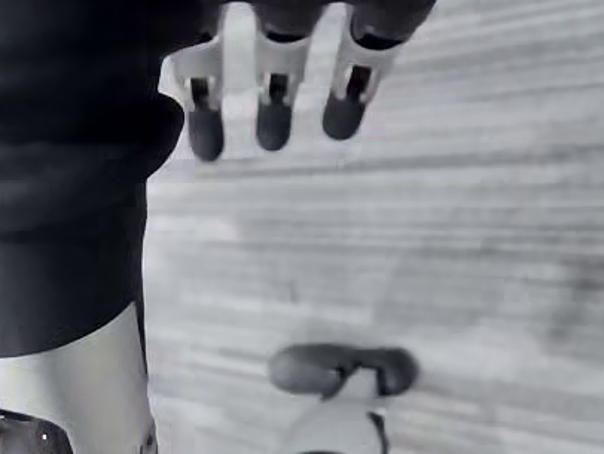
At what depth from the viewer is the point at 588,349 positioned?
51.3cm

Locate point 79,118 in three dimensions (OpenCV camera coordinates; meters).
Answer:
(-0.026, -0.013, 0.051)

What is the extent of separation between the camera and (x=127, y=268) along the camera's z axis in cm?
7.0

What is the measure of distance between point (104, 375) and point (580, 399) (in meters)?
0.59

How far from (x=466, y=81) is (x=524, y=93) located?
6.5cm

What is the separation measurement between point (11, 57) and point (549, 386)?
2.012 ft

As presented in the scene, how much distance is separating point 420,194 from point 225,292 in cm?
35.1

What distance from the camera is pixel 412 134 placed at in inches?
22.65

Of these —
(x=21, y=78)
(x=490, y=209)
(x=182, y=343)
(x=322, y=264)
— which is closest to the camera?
(x=21, y=78)

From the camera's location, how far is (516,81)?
0.52 metres

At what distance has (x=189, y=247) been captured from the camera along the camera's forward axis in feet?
2.52

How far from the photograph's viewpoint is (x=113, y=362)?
0.07 meters

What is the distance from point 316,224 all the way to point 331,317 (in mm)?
135

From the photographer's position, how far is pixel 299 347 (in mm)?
665

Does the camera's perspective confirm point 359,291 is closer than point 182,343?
Yes

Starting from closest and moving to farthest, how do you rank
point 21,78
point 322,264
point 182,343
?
point 21,78, point 322,264, point 182,343

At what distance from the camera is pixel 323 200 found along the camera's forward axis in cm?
63.7

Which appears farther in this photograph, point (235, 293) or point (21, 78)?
point (235, 293)

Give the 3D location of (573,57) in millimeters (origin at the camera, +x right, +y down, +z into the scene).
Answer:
(295, -185, 501)

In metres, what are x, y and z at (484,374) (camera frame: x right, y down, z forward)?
(0.222, 0.179, 0.560)

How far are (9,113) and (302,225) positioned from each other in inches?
23.96

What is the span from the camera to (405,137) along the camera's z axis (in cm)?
58.0
